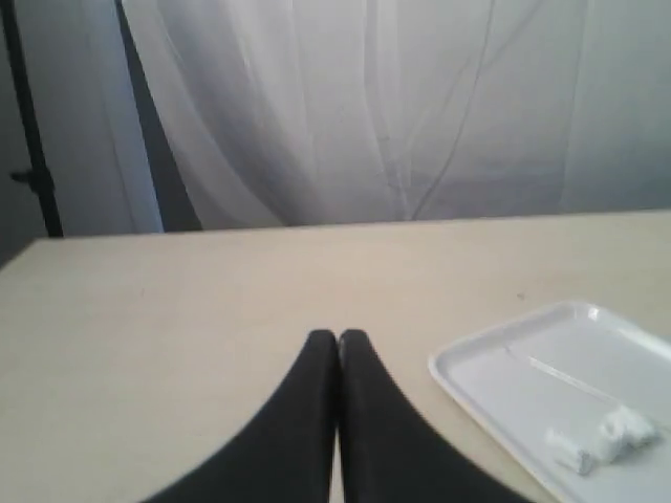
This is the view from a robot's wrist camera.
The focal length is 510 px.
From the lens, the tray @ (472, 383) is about 417 millimetres away.
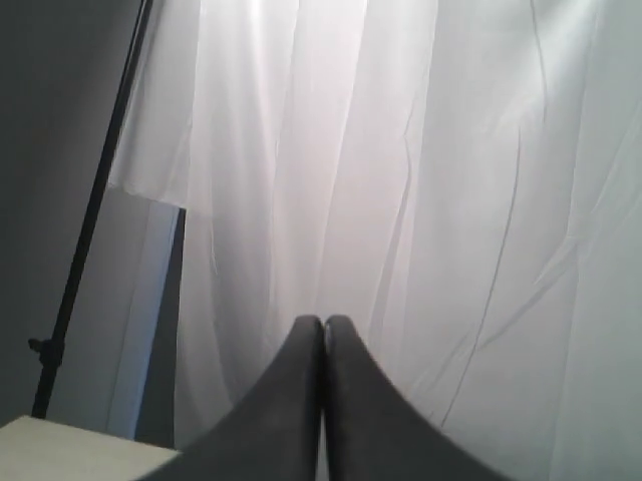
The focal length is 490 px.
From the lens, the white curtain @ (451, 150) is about 784 millimetres away.
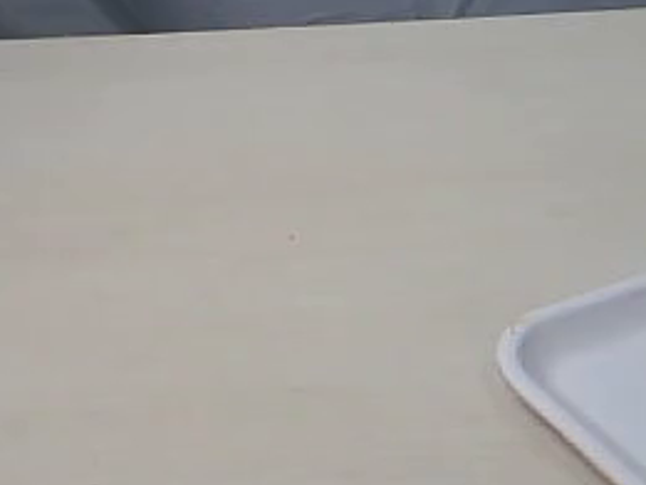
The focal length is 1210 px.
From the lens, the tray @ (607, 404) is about 400 millimetres away.
